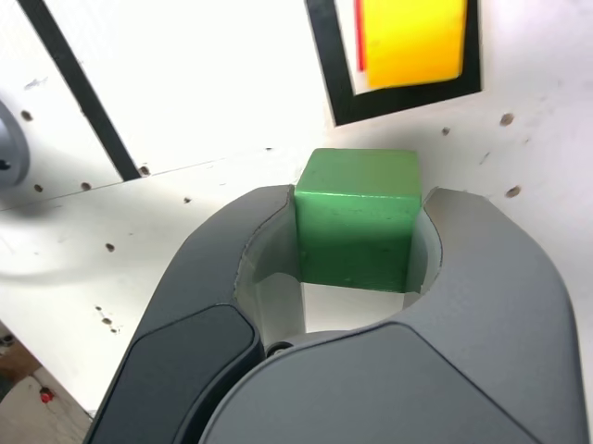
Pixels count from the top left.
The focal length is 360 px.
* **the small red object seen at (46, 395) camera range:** 194.8 cm
